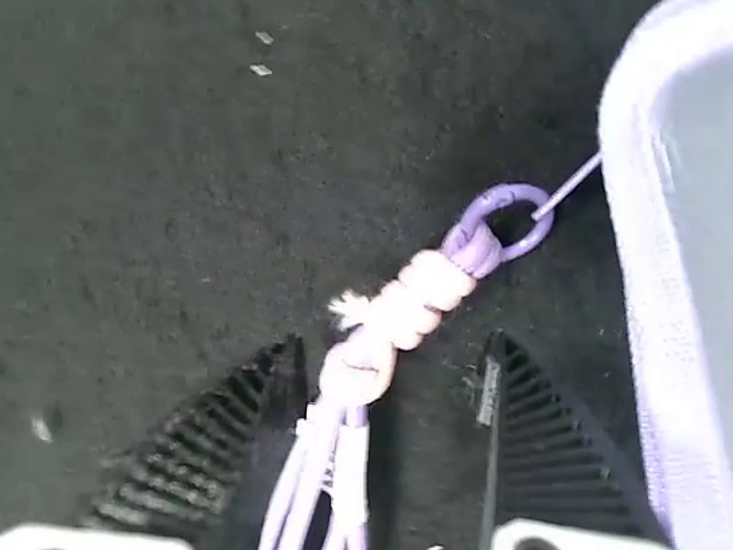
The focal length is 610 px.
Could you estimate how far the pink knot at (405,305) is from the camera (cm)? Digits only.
16.2
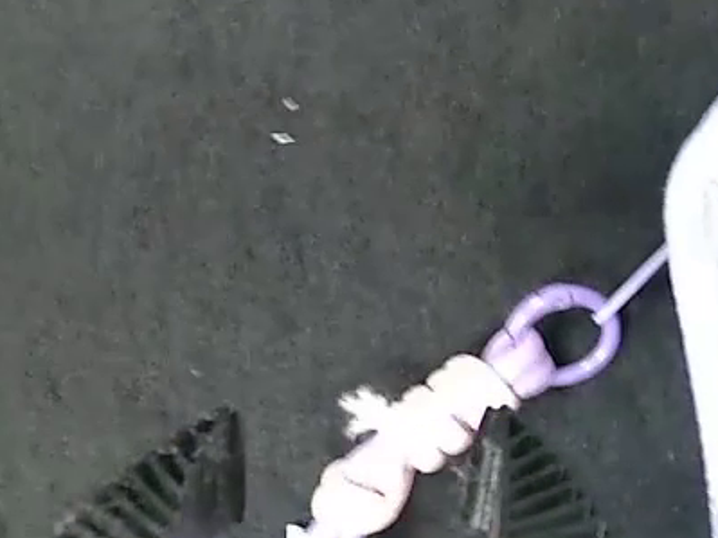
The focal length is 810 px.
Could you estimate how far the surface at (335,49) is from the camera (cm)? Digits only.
17.5
